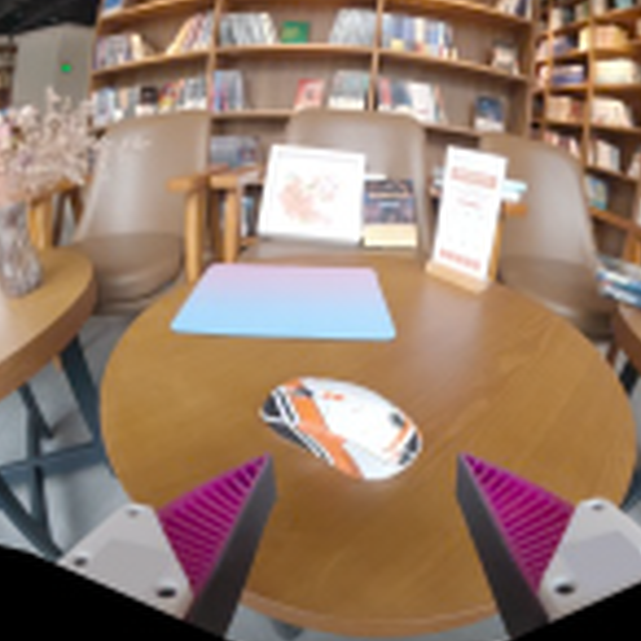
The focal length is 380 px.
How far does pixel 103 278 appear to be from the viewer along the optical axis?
78.3 centimetres

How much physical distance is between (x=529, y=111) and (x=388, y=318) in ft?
6.390

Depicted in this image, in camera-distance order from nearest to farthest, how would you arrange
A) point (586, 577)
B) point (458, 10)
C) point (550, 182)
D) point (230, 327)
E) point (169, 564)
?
point (586, 577)
point (169, 564)
point (230, 327)
point (550, 182)
point (458, 10)

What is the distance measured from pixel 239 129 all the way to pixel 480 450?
7.343 ft

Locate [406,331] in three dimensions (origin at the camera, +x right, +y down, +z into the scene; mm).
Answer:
(100, 13, 445)

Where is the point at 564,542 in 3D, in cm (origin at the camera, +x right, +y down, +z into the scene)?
(6.2, 6.0, 7.3)

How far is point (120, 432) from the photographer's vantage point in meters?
0.282

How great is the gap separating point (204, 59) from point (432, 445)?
230.5 centimetres

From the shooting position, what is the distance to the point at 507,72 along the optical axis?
157.6cm

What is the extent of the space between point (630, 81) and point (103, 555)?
3.185m

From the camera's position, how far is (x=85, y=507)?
672 millimetres

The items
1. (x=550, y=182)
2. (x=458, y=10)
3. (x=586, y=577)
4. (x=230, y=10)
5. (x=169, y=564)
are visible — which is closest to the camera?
(x=586, y=577)

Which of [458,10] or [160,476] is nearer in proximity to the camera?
[160,476]

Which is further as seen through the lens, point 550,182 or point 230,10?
point 230,10

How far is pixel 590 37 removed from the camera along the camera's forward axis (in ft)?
6.037

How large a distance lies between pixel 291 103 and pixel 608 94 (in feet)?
8.386

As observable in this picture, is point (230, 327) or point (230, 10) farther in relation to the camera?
point (230, 10)

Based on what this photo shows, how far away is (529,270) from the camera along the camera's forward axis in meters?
0.967

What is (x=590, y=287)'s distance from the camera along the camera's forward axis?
87.7 cm

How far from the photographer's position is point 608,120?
1971mm

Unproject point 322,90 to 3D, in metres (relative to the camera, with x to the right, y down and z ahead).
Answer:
(-0.025, -1.309, 1.913)

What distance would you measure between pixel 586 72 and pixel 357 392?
371.9 centimetres

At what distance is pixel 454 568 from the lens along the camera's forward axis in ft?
0.627
